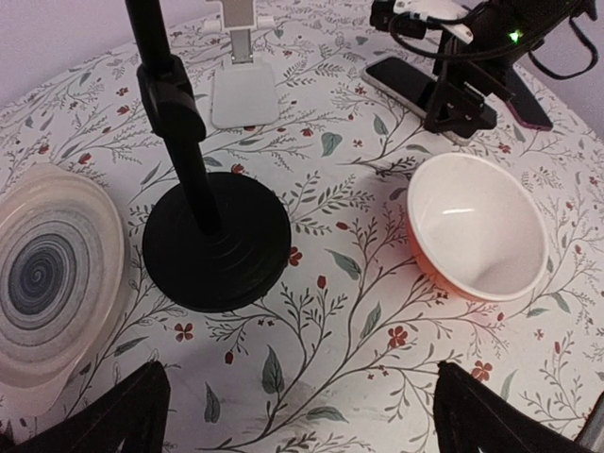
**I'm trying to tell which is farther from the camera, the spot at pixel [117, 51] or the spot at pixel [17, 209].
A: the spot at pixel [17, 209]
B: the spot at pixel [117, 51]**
B

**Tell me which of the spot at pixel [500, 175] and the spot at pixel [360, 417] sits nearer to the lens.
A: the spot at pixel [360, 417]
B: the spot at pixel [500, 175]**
A

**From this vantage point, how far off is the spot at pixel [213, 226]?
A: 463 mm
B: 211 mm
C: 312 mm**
B

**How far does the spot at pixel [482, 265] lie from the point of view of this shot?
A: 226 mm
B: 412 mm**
A

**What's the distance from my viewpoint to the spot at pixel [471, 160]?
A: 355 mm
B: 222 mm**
B

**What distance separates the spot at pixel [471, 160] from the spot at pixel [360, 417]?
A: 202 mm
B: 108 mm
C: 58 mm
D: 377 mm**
A

